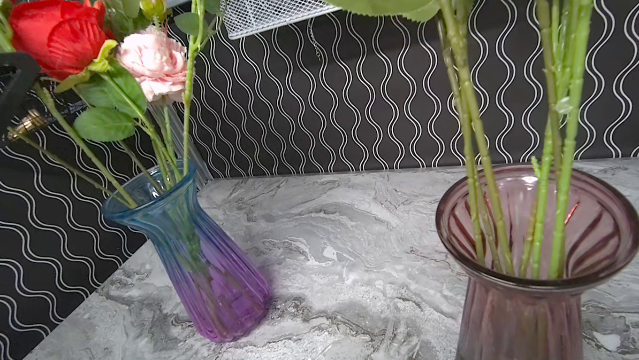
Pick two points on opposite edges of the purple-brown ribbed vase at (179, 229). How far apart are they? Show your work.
Physical span ≈ 23.2 cm
Edges: (136, 176), (256, 324)
Span in the image = √((256 − 136)² + (324 − 176)²) = 191 px
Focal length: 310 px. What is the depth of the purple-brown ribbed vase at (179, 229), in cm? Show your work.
Distance from the camera = focal length × physical span ÷ span in the image = 310 × 23.2 ÷ 191 = 37.7 cm
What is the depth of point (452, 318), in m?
0.37
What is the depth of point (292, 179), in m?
0.74
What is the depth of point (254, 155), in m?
0.82
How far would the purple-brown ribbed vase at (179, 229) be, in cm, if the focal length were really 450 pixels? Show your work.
Distance from the camera = focal length × physical span ÷ span in the image = 450 × 23.2 ÷ 191 = 54.7 cm
